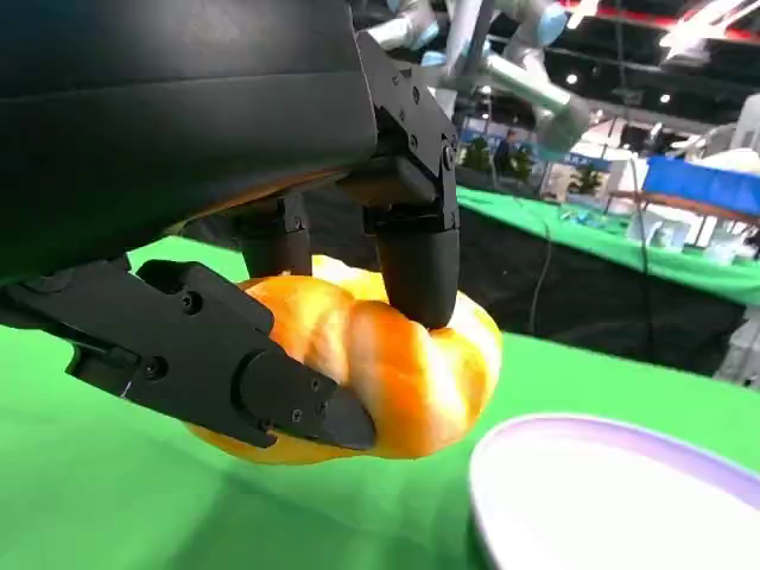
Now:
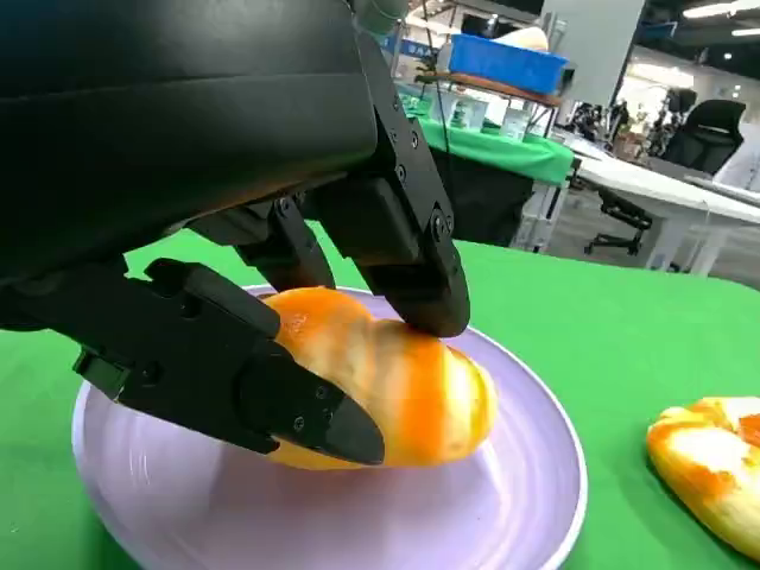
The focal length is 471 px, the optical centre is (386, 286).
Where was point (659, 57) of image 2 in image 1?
out of view
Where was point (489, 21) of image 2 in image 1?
[652, 132]
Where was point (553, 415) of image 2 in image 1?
out of view
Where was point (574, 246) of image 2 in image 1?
out of view
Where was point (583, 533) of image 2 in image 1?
out of view
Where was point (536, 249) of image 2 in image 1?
[746, 383]
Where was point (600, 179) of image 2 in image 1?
out of view
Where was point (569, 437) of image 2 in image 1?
out of view
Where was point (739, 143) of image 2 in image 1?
out of view
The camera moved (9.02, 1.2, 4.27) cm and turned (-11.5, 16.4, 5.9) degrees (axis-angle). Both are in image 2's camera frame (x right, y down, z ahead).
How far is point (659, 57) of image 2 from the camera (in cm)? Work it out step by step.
In image 1: out of view, so can't triangulate
Depth by eye ≈ 504.0 cm
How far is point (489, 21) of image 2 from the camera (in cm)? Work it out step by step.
In image 1: (652, 132)
Lens distortion: small
With the camera's turn undone = (652, 132) rotated by (11.5, -16.4, -5.9) degrees = (490, 22)
Disparity in x = 490 - 489 = 1 px, too small to triangulate
Depth by eye ≈ 540.1 cm
